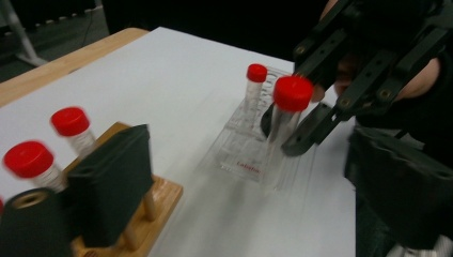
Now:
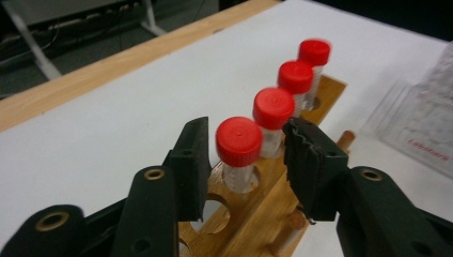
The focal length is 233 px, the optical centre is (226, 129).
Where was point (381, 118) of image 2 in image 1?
[223, 142]
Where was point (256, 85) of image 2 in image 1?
[103, 129]
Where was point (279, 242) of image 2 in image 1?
out of view
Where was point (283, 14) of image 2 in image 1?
[146, 46]
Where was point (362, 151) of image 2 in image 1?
[201, 180]
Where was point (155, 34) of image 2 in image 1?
[38, 67]
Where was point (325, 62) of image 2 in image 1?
[82, 129]
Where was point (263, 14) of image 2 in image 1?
[125, 48]
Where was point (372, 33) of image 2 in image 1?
[227, 58]
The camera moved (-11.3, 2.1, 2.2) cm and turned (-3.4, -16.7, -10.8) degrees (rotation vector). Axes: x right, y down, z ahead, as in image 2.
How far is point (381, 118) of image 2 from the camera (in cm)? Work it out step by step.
Match in image 1: (223, 142)
Lens distortion: small
Without the rotation = (223, 142) rotated by (3.4, 16.7, 10.8) degrees = (291, 134)
Parallax in x = 291 - 381 = -90 px
Pixels from centre = 291 - 226 = 65 px
Depth = (focal length × move right - pixels from centre × move ahead) / parallax = (233 × (-11.3) - 65 × 2.2) / (-90) = (-2632.9 - 143) / (-90) = -2775.9 / (-90) = 30.8 cm
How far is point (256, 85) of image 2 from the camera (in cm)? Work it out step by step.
Match in image 1: (103, 129)
Lens distortion: small
Without the rotation = (103, 129) rotated by (3.4, 16.7, 10.8) degrees = (183, 101)
Parallax in x = 183 - 256 = -73 px
Pixels from centre = 183 - 226 = -43 px
Depth = (focal length × move right - pixels from centre × move ahead) / parallax = (233 × (-11.3) - (-43) × 2.2) / (-73) = (-2632.9 - (-94.6)) / (-73) = -2538.3 / (-73) = 34.8 cm
